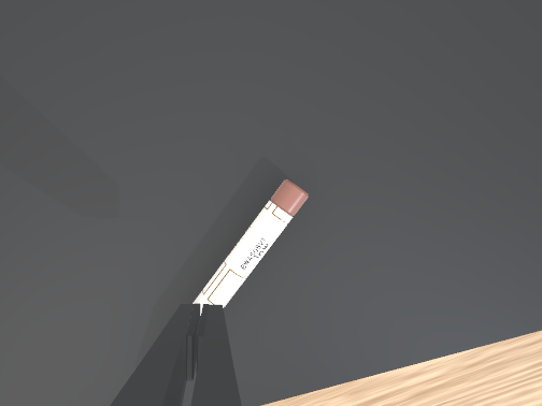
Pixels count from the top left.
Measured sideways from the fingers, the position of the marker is 22 mm to the right.
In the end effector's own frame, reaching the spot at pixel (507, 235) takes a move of 158 mm to the right, 26 mm up and 44 mm forward.
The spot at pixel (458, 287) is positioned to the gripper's right.
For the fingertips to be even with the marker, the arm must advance 29 mm.
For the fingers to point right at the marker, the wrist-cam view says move up.
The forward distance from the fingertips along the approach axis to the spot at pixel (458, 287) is 45 mm.
